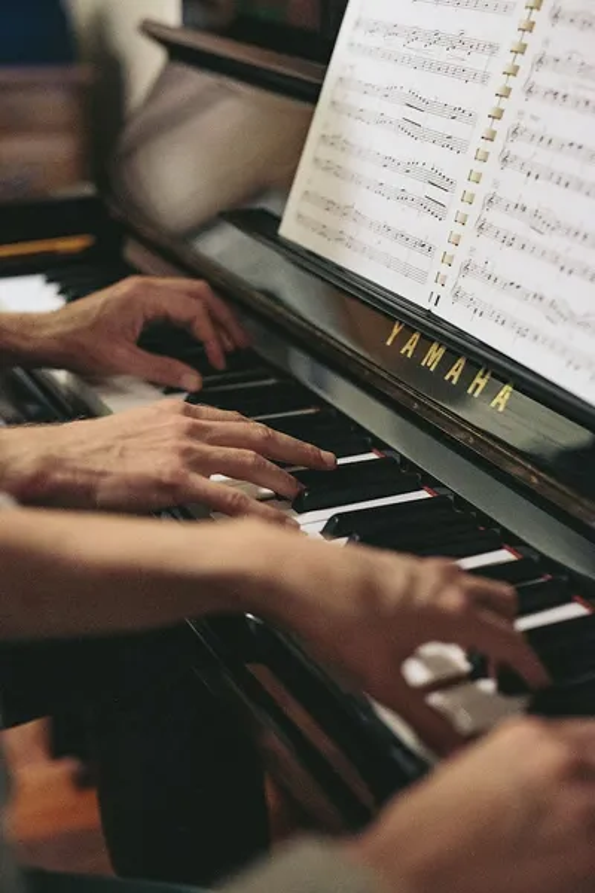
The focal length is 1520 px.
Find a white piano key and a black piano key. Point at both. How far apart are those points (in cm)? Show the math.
White piano key: at (325, 514), depth ≈ 87.5 cm
Black piano key: at (438, 539), depth ≈ 84.0 cm
Offset across the image ≈ 6.3 cm
Depth offset = 87.5 - 84.0 = 3.5 cm
Total distance = sqrt(offset across the image^2 + depth offset^2) = sqrt(6.3^2 + 3.5^2) = 7.2 cm
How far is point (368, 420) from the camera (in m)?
0.972
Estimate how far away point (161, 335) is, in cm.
114.1
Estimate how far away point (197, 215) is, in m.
1.198
